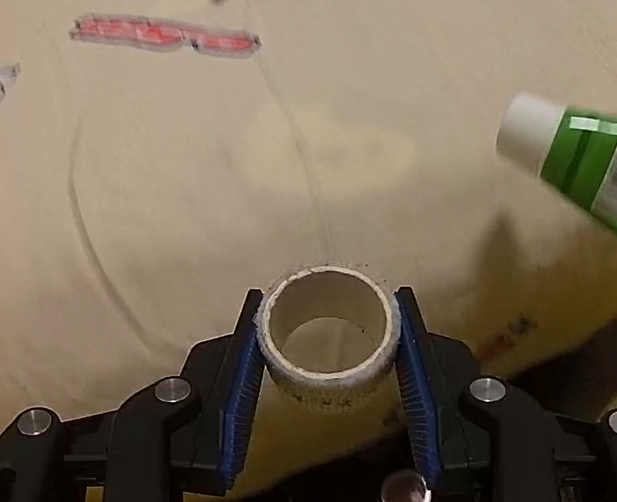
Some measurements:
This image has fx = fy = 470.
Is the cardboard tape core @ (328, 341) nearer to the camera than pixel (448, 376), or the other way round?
pixel (448, 376)
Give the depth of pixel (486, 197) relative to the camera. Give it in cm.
20.4
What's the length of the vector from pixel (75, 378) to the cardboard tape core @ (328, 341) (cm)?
11.3
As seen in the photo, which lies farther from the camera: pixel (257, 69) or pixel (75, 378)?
pixel (257, 69)
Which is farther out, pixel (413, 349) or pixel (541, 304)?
pixel (541, 304)
